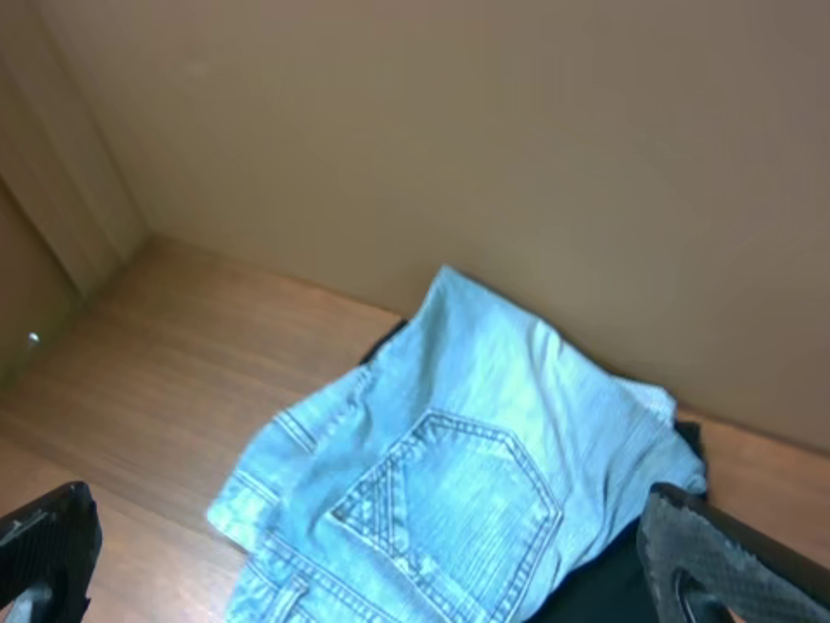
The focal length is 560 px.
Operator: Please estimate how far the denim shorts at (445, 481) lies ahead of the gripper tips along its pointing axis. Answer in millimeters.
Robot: 235 millimeters
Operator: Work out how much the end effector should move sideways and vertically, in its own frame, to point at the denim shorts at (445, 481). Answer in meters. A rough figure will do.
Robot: right 0.05 meters, then down 0.21 meters
